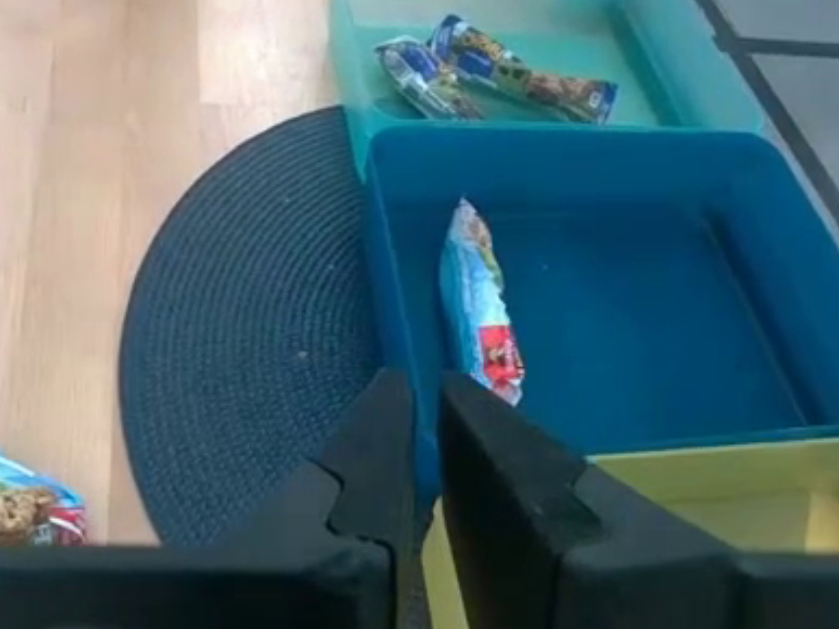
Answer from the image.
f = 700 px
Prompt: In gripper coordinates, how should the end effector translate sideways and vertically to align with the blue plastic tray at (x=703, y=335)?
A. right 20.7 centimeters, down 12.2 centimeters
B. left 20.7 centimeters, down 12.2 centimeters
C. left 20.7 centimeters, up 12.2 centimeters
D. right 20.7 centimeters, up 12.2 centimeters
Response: A. right 20.7 centimeters, down 12.2 centimeters

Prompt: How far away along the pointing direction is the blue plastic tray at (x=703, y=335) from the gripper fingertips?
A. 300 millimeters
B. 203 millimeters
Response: A. 300 millimeters

